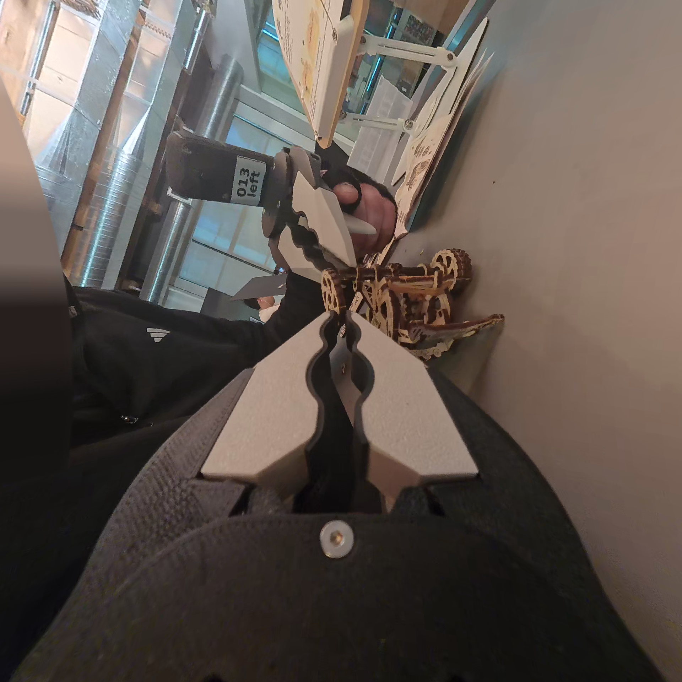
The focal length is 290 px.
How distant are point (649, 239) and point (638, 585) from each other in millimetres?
108

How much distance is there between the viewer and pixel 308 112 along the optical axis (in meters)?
0.589

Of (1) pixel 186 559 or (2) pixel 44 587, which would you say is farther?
(2) pixel 44 587

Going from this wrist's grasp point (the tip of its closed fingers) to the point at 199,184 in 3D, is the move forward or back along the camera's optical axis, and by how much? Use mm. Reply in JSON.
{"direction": "forward", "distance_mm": 83}

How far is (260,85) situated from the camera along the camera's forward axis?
442.9 centimetres

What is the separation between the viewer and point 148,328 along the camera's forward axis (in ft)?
1.126

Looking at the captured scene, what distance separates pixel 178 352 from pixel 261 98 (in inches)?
228.52

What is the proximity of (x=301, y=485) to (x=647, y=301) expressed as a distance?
0.125 metres

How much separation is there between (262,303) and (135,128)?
7.397 ft

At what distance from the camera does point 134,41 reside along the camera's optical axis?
2861 millimetres

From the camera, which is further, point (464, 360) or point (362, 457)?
point (464, 360)

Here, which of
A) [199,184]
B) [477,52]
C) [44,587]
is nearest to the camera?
[44,587]

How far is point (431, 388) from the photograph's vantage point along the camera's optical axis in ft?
0.285

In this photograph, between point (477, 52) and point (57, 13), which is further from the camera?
point (57, 13)

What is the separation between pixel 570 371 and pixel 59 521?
294 mm

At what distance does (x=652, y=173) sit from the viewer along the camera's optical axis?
109 mm

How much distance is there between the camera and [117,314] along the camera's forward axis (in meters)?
0.342

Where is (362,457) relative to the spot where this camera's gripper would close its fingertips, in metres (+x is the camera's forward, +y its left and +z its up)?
(-0.078, -0.005, -0.045)

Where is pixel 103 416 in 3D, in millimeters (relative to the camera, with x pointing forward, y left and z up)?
(251, 209, -67)

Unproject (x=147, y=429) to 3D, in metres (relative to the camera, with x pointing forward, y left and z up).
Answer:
(0.246, 0.166, -0.076)

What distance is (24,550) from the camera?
0.168 metres

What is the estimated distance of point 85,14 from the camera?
2163 millimetres

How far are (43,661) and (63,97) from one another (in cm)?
353.2

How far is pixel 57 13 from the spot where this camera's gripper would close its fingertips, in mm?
4249

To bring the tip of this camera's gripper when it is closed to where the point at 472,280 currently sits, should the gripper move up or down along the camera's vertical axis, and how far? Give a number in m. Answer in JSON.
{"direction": "up", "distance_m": 0.027}

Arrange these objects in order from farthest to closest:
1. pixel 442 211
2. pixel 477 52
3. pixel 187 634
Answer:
pixel 477 52, pixel 442 211, pixel 187 634

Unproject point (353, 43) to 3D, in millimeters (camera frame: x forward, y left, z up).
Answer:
(373, -17, 387)
